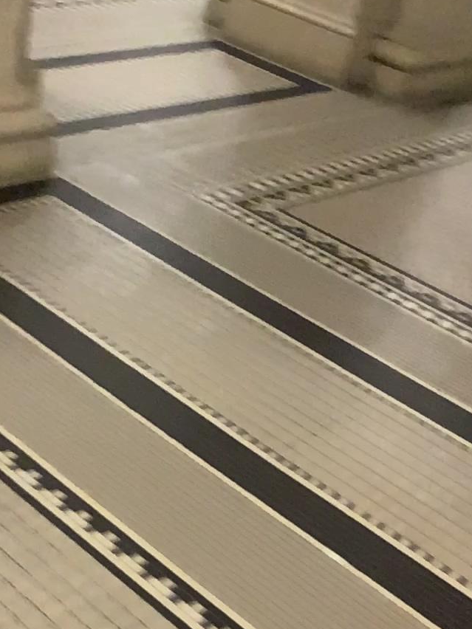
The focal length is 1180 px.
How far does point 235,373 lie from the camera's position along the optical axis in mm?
2865

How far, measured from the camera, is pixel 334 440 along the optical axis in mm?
2682

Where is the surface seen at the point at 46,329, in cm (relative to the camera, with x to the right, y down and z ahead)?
(-47, 4, 288)

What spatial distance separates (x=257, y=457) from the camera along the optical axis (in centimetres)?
256

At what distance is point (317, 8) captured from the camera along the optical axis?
5174 millimetres

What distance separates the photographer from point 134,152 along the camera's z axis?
4.09 metres

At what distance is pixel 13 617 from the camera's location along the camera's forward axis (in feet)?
6.44

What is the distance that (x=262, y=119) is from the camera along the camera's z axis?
4.69 meters

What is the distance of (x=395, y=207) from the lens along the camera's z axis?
410cm

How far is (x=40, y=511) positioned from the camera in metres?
2.24
